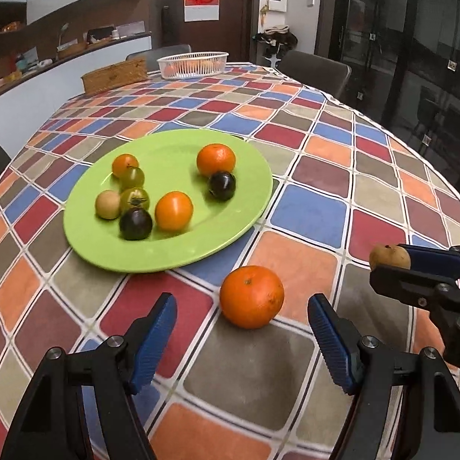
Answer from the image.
Is the breadth of the loose orange smaller than 0.7 inches? (Y/N)
Answer:
N
Which is closest to the camera between the wicker box and the loose orange?
Answer:
the loose orange
Between the white basket and the green plate, which is nearer the lens?
Answer:
the green plate
